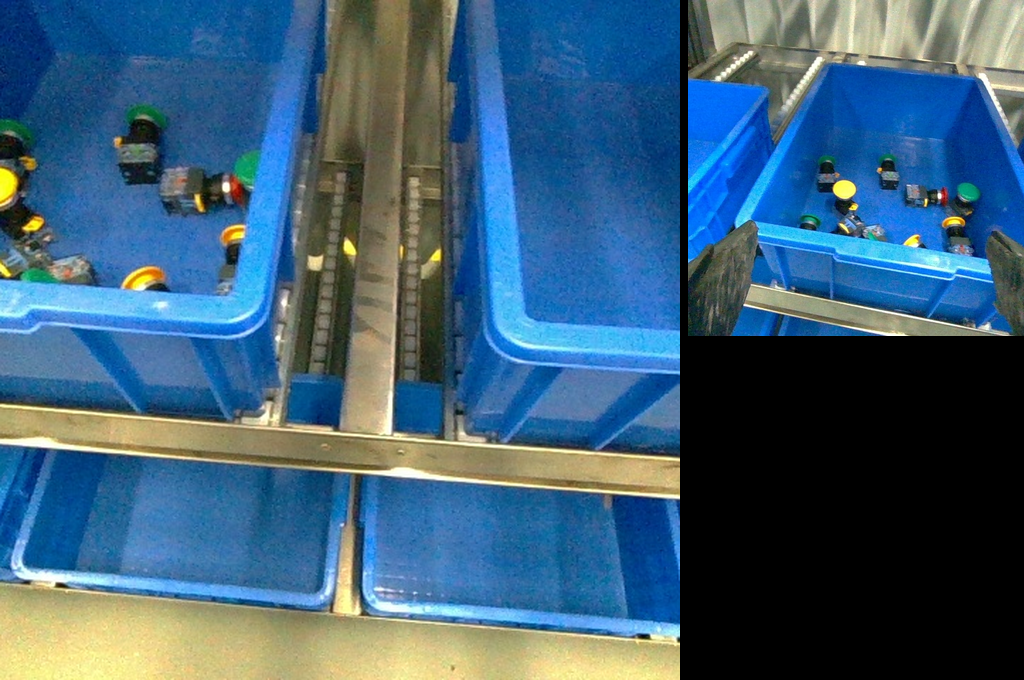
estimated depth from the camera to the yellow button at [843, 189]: 51.8 centimetres
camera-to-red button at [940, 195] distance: 55.5 centimetres
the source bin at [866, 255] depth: 28.1 centimetres
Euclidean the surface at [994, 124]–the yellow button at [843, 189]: 28.8 centimetres
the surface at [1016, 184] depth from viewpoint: 37.9 centimetres
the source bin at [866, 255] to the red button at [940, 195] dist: 31.7 centimetres
